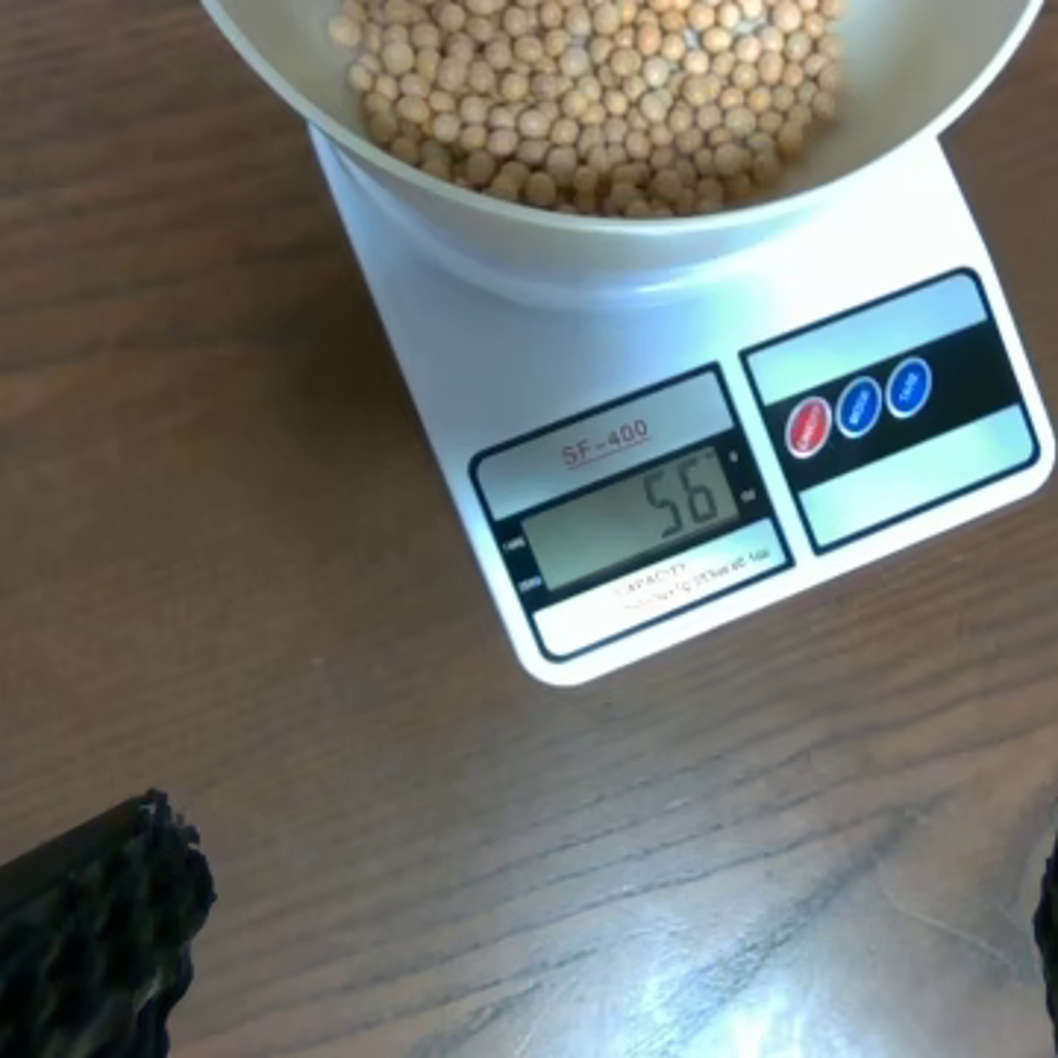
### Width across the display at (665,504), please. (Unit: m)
0.019 metres

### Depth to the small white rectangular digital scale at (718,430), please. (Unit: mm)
245 millimetres

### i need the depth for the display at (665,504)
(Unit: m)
0.244 metres

